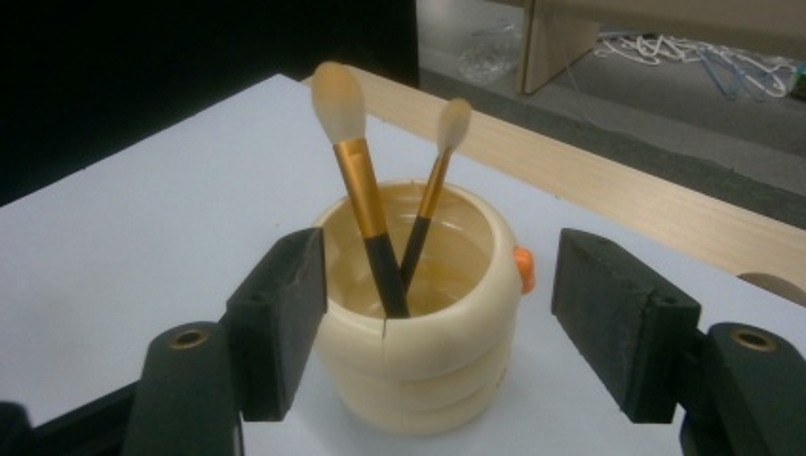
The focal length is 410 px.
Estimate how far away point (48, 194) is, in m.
0.397
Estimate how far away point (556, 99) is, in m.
1.675
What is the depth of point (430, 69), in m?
1.946
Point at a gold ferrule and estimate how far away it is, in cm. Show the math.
Position in the image: (350, 149)
Edges: (349, 141), (377, 234)
Size in the image = √((377 - 349)² + (234 - 141)²) = 97 px
Physical size ≈ 4.4 cm
Distance = focal length · physical size / size in the image = 410 · 4.4 / 97 = 18.6 cm
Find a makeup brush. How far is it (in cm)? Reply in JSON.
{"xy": [337, 90], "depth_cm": 18.2}
